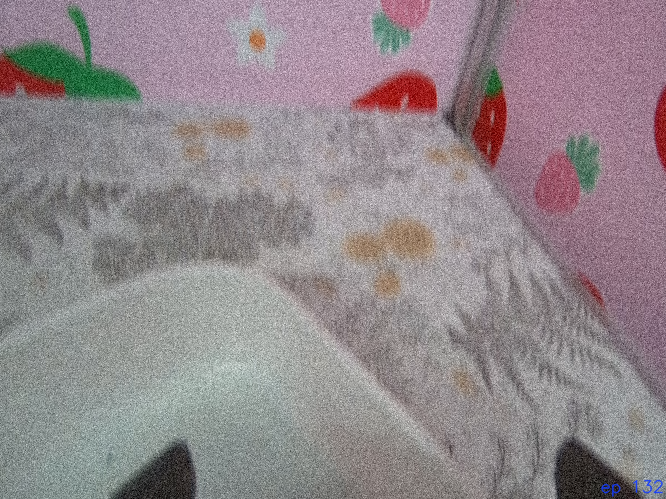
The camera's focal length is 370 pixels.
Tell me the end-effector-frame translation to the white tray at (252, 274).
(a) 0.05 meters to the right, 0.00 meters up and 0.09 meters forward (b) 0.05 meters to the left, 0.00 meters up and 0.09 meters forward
b
